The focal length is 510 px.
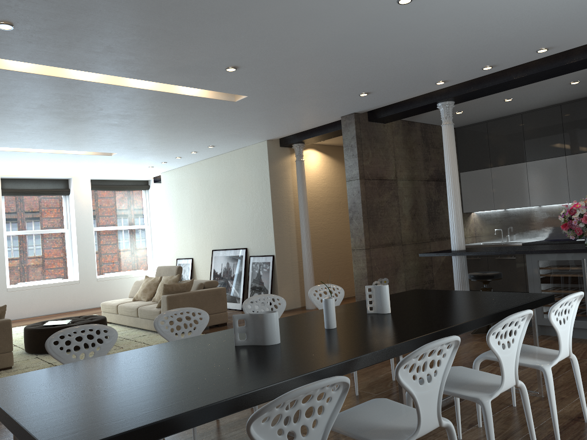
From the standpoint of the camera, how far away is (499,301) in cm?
352

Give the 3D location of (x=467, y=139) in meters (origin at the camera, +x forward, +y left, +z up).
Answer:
(8.93, -3.05, 1.41)

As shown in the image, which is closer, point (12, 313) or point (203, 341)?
point (203, 341)

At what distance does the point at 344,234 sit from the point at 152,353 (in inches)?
297

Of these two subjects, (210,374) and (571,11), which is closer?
(210,374)

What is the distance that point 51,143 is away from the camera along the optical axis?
7813 mm

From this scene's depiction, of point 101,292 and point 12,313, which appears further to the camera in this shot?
point 101,292

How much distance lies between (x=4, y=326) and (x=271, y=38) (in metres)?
4.42

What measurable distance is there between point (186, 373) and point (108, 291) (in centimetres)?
1044

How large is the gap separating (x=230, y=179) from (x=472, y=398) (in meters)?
7.73

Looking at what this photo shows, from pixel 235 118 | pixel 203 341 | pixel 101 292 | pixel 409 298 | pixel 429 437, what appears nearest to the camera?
pixel 203 341

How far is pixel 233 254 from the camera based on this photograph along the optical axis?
9.71 metres

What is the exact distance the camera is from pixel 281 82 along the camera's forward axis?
562cm

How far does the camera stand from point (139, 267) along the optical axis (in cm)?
1273

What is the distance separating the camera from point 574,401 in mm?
3514

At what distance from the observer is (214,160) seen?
399 inches

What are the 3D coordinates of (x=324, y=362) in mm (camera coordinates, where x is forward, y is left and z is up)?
(2202, -135, -619)

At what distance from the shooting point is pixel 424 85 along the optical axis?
6.18 meters

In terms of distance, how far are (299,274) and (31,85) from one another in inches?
213

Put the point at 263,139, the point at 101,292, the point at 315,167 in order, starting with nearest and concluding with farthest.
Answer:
the point at 263,139
the point at 315,167
the point at 101,292

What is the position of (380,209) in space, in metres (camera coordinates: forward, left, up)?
(7.55, -1.29, 0.16)

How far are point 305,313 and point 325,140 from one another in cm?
614

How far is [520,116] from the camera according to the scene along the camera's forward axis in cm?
821
